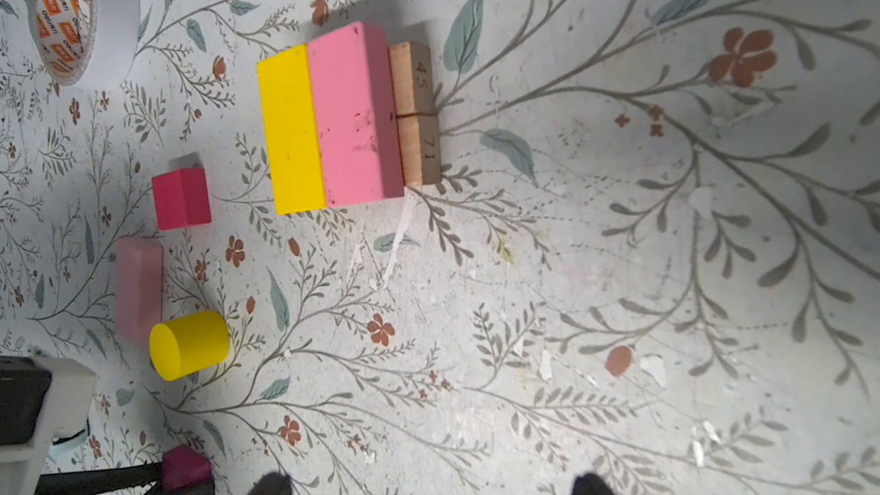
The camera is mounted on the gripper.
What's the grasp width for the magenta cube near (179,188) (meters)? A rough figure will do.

0.03 m

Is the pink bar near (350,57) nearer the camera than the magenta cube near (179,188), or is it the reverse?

The pink bar

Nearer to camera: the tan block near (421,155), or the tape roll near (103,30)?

The tan block

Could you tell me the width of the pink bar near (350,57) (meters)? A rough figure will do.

0.03 m

